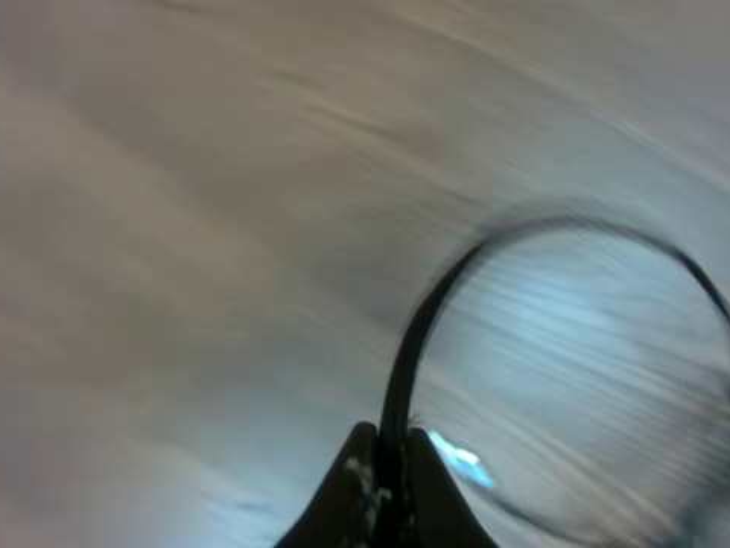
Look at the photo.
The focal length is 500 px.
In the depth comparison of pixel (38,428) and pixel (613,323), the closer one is pixel (613,323).
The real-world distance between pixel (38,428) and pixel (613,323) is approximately 44.4cm.
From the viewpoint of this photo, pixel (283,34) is 37.0cm away.
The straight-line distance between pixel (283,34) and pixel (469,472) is 35.0cm.
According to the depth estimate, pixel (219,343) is 37.9cm from the camera.
